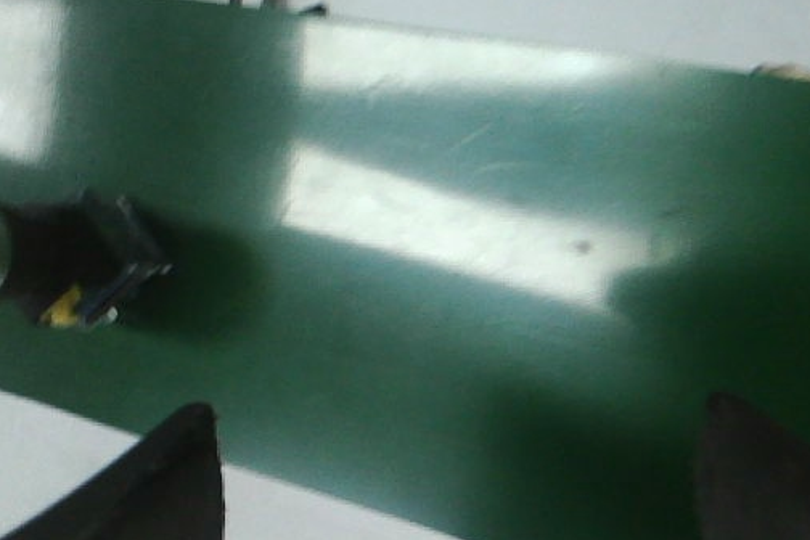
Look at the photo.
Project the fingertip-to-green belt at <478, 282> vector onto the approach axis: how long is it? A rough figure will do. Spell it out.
one hundred eleven millimetres
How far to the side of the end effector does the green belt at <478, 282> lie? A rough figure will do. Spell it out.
right three millimetres
